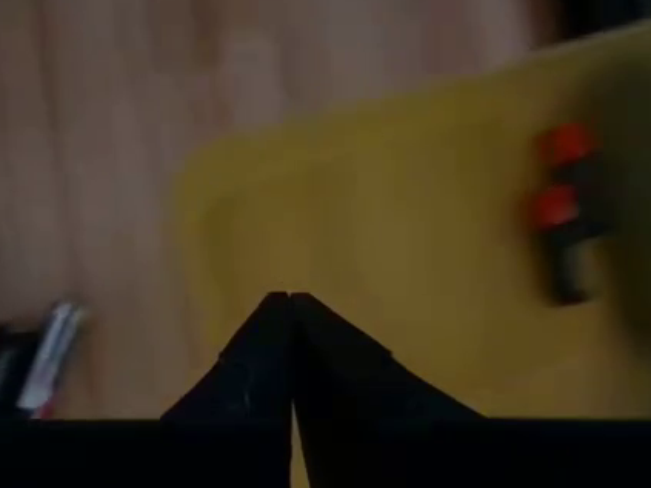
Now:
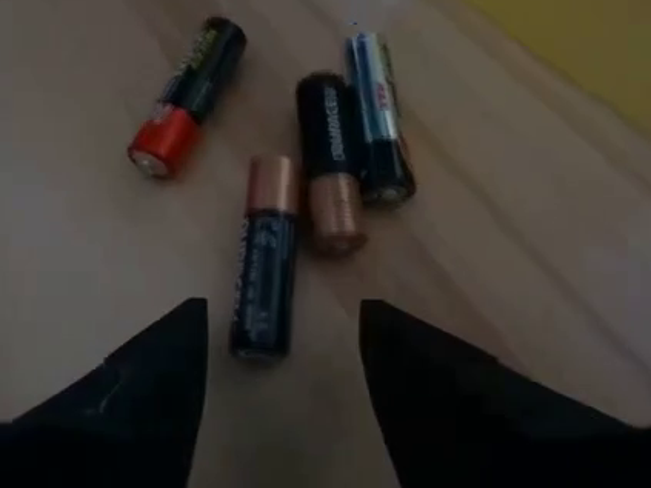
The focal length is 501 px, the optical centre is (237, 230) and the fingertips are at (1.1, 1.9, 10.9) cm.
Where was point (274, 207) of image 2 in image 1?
out of view
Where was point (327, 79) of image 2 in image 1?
[15, 338]
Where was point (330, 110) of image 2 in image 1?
out of view
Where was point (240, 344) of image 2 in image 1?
out of view
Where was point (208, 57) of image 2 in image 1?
out of view
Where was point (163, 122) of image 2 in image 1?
out of view
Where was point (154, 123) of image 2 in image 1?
out of view
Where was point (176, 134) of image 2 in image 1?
out of view
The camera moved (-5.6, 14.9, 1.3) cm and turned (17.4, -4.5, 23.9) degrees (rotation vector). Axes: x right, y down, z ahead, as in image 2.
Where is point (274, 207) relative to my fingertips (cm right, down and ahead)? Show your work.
In image 1: out of view, so can't triangulate
Depth ≈ 11.9 cm
Right of the camera = (x - centre x) × depth / focal length = (274 - 237) × 11.9 / 501 = 0.9 cm
Down from the camera = (y - centre y) × depth / focal length = (207 - 230) × 11.9 / 501 = -0.5 cm
Offset = (right, down, depth) - fingertips = (0.9, -0.5, 11.9) - (1.1, 1.9, 10.9) = (-0.2, -2.4, 1.0) cm
Between the fingers? no
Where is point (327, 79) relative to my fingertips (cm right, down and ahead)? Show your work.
In image 1: (15, 338)
Lens distortion: small
Without the rotation = (15, 338) rotated by (-17.4, 4.5, -23.9) degrees = (134, 591)
Parallax in y = 591 - 79 = 512 px
Pixels from centre = 591 - 230 = 361 px
Depth = (focal length × move down - pixels from centre × move ahead) / parallax = (501 × 14.9 - 361 × 1.3) / 512 = (7464.9 - 469.3) / 512 = 6995.6 / 512 = 13.7 cm
Right of the camera = (x - centre x) × depth / focal length = (327 - 237) × 13.7 / 501 = 2.5 cm
Down from the camera = (y - centre y) × depth / focal length = (79 - 230) × 13.7 / 501 = -4.1 cm
Offset = (right, down, depth) - fingertips = (2.5, -4.1, 13.7) - (1.1, 1.9, 10.9) = (1.4, -6.0, 2.8) cm
Between the fingers? no
